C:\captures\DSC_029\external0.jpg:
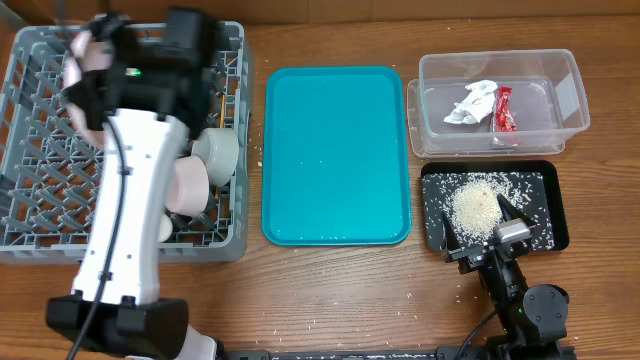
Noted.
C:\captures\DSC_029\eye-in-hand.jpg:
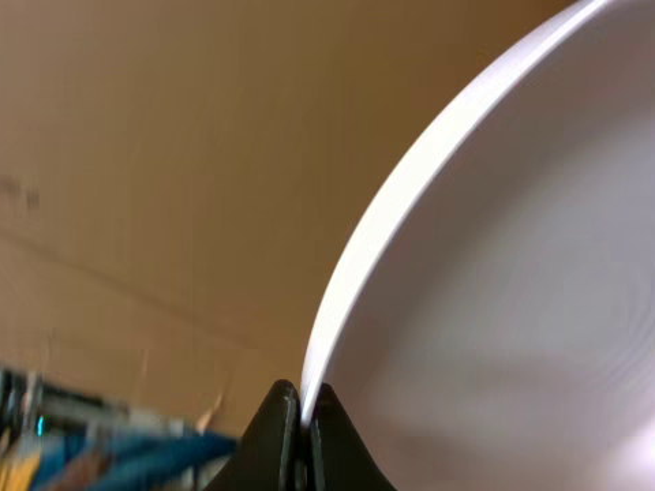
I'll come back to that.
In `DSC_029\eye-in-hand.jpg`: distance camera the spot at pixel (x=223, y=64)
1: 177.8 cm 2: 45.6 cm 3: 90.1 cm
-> 2: 45.6 cm
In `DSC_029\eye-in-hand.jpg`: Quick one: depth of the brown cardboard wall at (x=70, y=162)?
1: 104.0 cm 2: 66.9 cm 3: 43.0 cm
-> 3: 43.0 cm
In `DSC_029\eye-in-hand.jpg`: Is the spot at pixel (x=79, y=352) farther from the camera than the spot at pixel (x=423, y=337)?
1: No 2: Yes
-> 2: Yes
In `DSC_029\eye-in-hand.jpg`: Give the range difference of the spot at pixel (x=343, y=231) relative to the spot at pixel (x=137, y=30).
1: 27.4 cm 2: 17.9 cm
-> 2: 17.9 cm
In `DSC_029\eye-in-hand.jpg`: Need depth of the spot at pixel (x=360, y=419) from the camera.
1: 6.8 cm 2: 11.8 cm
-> 2: 11.8 cm
